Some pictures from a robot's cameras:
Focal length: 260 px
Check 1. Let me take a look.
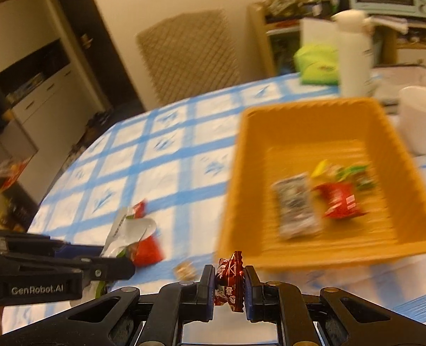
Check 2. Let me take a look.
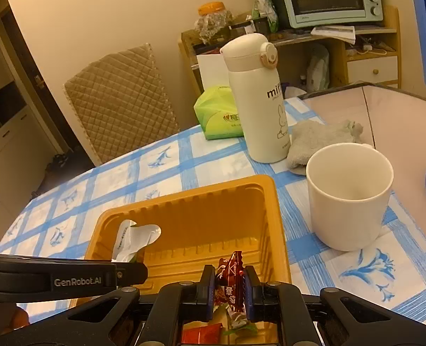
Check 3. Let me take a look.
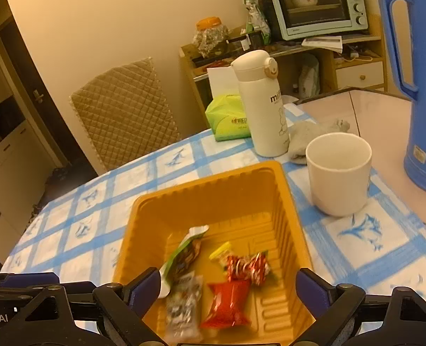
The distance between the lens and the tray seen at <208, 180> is 0.36 m.
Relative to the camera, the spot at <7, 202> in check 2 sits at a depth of 1.88 m.
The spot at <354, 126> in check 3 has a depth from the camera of 0.47 m.
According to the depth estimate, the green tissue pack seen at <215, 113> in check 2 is 0.46 m from the camera.
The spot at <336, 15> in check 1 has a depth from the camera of 0.38 m.
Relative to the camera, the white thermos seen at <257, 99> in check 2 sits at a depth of 0.33 m.
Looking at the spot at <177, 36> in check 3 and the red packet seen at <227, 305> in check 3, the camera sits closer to the red packet seen at <227, 305> in check 3.
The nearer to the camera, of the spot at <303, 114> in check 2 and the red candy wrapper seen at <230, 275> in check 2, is the red candy wrapper seen at <230, 275> in check 2.
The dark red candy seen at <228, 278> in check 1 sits 0.12 m from the camera.
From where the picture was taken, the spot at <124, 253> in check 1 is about 0.20 m away.
